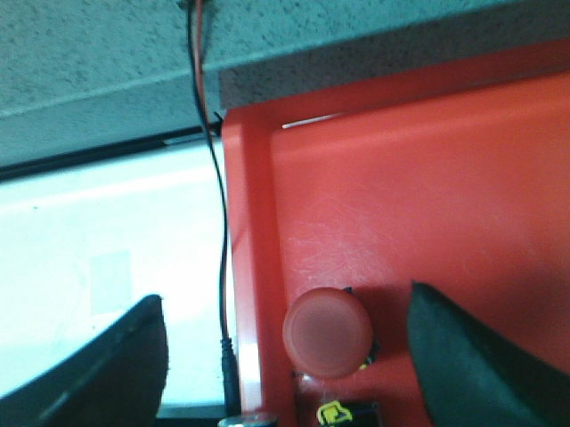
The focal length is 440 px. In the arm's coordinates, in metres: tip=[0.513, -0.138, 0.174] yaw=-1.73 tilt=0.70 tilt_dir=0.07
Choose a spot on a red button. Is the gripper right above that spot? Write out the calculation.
Red button: pixel (326, 331)
Going straight down, the gripper lands at: (327, 331)
Offset right in the picture ≈ 0.000 m
Offset up in the picture ≈ 0.000 m
Picture right, in the arm's axes = (cos(yaw), sin(yaw)) = (cos(-1.73), sin(-1.73)) = (-0.159, -0.987)
Picture up, in the arm's axes = (-sin(yaw), cos(yaw)) = (0.987, -0.159)
Move = offset right × picture right + offset up × picture up = 0.000 × (-0.159, -0.987) + 0.000 × (0.987, -0.159) = (0.000, 0.000) m
Goal = tip + move = (0.513, -0.138) + (0.000, 0.000) = (0.513, -0.138) m
Distance to move = √(0.000² + 0.000²) = 0.000 m
Lined up (within 0.02 m)? 0.000 < 0.02, so yes
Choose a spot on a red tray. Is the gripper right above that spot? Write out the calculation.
Red tray: pixel (427, 187)
Going straight down, the gripper lands at: (327, 331)
Offset right in the picture ≈ 0.057 m
Offset up in the picture ≈ 0.084 m
Picture right, in the arm's axes = (cos(yaw), sin(yaw)) = (cos(-1.73), sin(-1.73)) = (-0.159, -0.987)
Picture up, in the arm's axes = (-sin(yaw), cos(yaw)) = (0.987, -0.159)
Move = offset right × picture right + offset up × picture up = 0.057 × (-0.159, -0.987) + 0.084 × (0.987, -0.159) = (0.074, -0.070) m
Goal = tip + move = (0.513, -0.138) + (0.074, -0.070) = (0.587, -0.208) m
Distance to move = √(0.074² + (-0.070)²) = 0.102 m
Lined up (within 0.02 m)? 0.102 ≥ 0.02, so no
